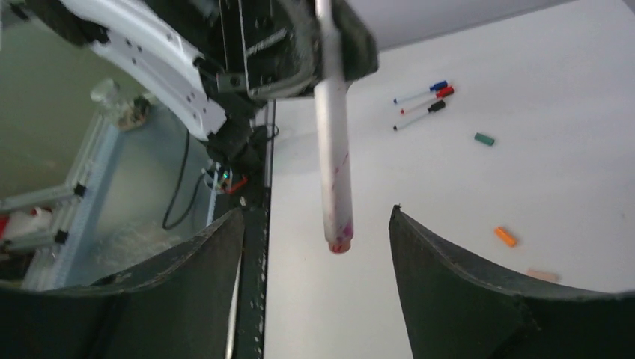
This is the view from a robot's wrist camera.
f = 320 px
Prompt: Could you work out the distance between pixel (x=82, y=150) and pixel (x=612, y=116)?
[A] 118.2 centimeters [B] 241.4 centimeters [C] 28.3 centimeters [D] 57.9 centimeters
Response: A

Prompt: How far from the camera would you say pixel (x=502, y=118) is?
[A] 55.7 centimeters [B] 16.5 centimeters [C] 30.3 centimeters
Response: A

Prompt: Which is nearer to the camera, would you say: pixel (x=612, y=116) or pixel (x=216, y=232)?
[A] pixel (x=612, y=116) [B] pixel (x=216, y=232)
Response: B

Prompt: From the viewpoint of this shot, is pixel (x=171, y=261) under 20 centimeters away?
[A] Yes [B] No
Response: A

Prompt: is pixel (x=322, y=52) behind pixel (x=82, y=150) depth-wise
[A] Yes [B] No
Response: B

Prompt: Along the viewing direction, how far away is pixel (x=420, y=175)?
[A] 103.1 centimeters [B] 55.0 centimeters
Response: B

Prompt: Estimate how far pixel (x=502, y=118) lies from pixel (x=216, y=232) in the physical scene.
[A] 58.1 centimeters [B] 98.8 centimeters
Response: A

